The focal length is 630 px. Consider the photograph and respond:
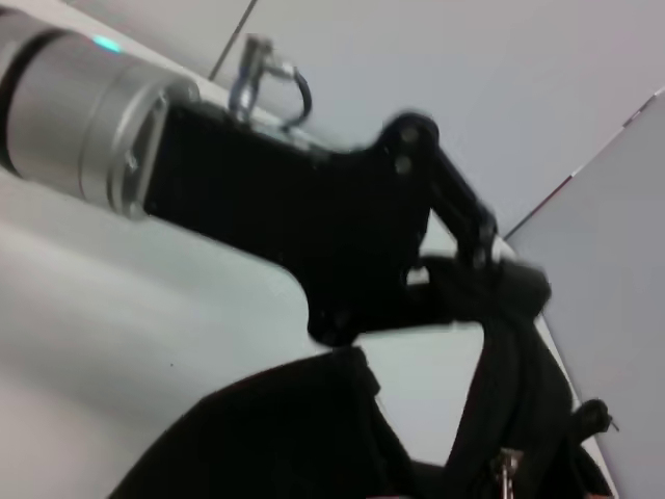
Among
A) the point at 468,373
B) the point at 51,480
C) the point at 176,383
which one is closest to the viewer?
the point at 51,480

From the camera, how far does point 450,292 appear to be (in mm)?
214

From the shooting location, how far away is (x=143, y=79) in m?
0.202

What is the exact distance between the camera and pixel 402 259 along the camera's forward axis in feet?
0.695

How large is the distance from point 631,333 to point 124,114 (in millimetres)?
531

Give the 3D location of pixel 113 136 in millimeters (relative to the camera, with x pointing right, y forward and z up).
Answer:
(-70, 196, 35)

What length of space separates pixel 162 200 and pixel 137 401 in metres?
0.154

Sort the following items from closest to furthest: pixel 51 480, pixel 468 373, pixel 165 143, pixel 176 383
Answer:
pixel 165 143
pixel 51 480
pixel 176 383
pixel 468 373

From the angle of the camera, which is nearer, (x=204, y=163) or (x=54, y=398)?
(x=204, y=163)

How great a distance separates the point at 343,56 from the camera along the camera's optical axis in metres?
0.619

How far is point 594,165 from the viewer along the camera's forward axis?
27.80 inches

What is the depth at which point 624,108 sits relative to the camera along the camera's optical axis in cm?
67.4

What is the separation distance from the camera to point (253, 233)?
21.6cm

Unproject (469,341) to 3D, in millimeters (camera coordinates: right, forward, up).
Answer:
(116, 563, -81)

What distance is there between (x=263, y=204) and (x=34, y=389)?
169mm

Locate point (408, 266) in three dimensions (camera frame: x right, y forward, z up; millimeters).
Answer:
(24, 214, -5)

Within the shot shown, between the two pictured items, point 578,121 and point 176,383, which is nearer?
point 176,383

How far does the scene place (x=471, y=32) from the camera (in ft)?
2.001

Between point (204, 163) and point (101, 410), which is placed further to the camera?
point (101, 410)

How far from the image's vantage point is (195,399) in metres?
0.350

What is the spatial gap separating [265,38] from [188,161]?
0.430 meters

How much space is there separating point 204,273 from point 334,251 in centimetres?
22.7

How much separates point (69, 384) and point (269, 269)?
0.182 meters
